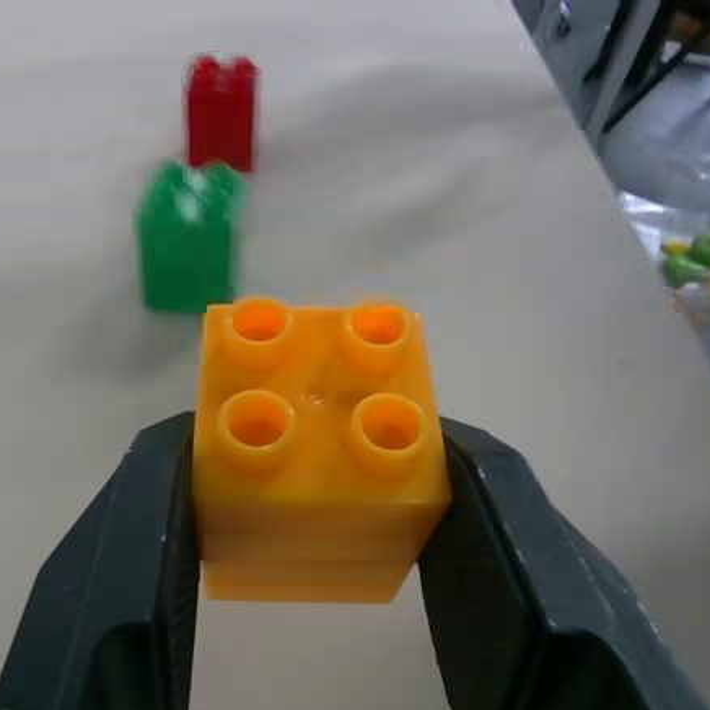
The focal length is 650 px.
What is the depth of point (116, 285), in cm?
22.7
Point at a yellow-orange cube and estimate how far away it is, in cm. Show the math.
Location: (319, 450)
Edges: (194, 449), (443, 449)
Apparent span = 443 - 194 = 249 px
Actual span ≈ 3.2 cm
Depth = focal length × actual span / apparent span = 650 × 3.2 / 249 = 8.4 cm
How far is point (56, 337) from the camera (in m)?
0.207
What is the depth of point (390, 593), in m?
0.095
